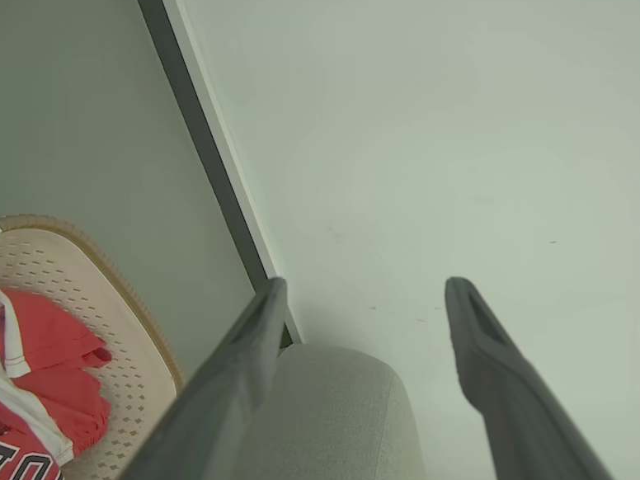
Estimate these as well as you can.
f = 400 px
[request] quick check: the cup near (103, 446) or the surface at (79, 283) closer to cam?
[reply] I can't spot any cup.
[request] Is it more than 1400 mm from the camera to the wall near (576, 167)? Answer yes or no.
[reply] no
